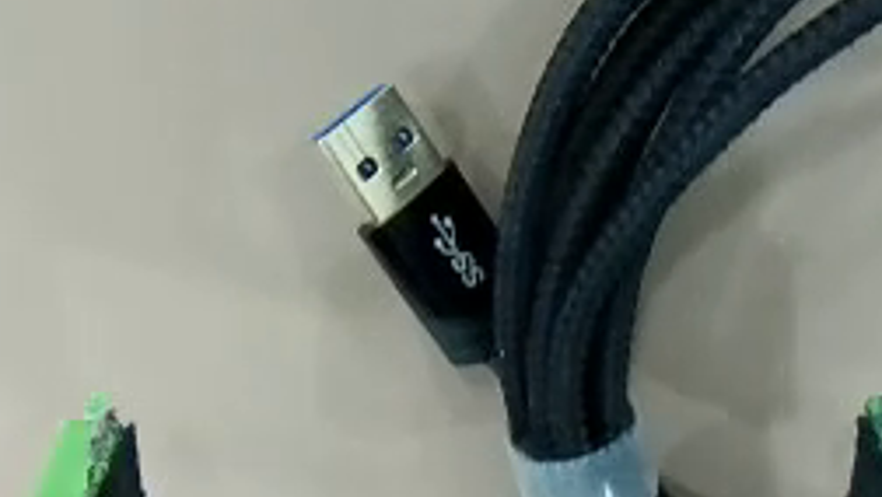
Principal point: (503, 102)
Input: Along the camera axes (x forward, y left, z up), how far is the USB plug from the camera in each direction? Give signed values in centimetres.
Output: (15.0, 0.8, -1.4)
